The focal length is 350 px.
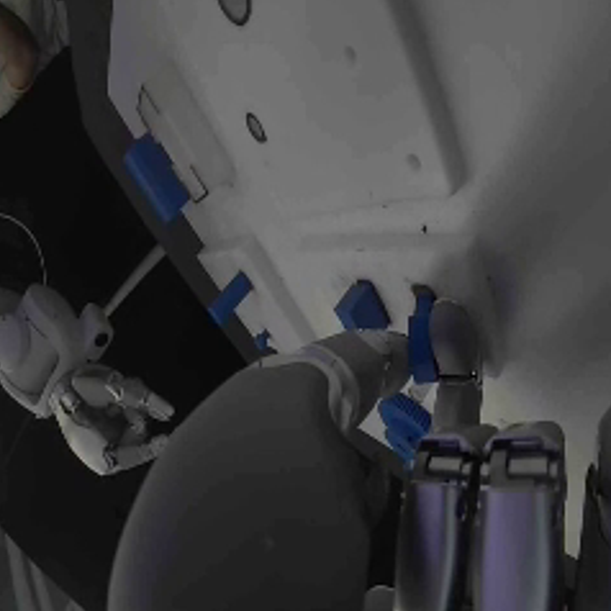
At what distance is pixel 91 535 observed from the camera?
3.811 feet

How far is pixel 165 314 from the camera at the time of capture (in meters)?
1.290

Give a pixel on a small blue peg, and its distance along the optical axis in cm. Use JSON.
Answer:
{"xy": [401, 424], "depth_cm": 22.9}

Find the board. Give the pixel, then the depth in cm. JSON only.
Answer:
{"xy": [386, 32], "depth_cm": 8.0}

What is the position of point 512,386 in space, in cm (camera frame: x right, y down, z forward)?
(8.9, 2.6, 13.2)

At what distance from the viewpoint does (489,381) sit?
0.143 metres

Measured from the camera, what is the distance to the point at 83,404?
351mm

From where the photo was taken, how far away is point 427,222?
121 mm

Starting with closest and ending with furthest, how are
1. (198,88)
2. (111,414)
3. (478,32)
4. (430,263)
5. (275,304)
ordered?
(478,32) < (430,263) < (198,88) < (275,304) < (111,414)

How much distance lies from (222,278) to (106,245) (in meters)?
1.079

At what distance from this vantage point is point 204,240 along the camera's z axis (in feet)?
1.217

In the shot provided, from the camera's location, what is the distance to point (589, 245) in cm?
7.3

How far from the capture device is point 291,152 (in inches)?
5.74

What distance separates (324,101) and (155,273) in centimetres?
130.9

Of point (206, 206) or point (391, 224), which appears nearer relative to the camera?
point (391, 224)

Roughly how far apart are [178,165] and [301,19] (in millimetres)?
157

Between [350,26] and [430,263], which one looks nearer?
[350,26]

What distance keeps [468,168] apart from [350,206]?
2.02 inches

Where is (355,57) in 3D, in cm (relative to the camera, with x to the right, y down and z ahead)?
(1.1, -5.7, 9.2)
